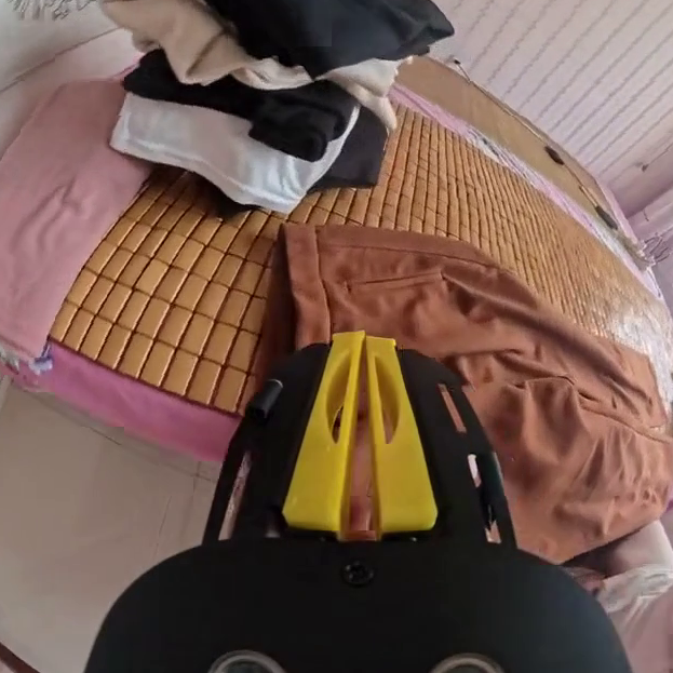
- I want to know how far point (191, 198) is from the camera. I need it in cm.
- 37.8 cm.
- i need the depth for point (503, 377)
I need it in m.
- 0.384 m.
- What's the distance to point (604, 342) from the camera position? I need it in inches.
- 22.7 in.
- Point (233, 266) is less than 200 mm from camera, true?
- Nope.
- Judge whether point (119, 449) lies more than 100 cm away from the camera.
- Nope.
